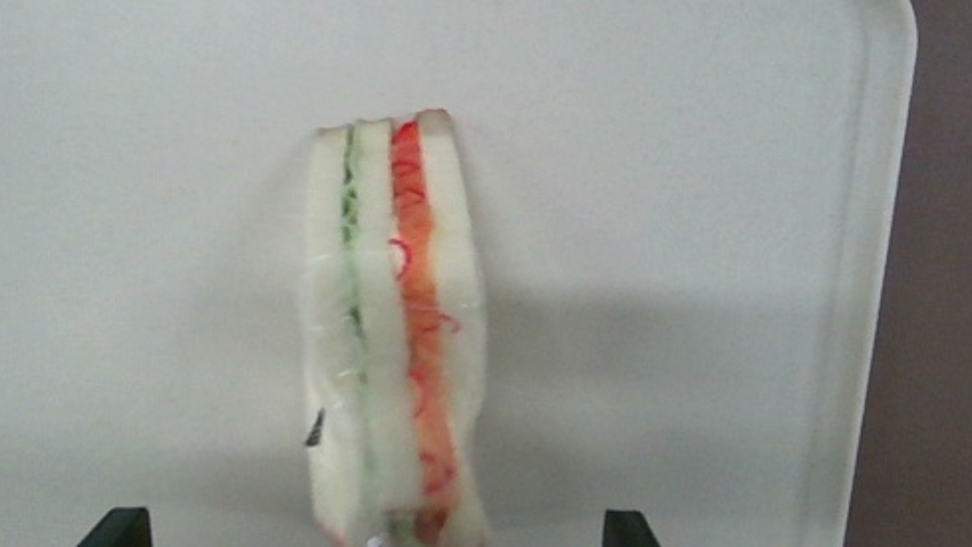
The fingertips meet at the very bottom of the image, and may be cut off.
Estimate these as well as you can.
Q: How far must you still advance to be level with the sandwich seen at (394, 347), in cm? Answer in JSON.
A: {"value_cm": 7.4}
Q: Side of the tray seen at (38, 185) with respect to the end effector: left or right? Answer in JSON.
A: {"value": "left"}
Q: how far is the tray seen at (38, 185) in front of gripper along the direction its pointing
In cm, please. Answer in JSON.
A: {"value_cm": 11.3}
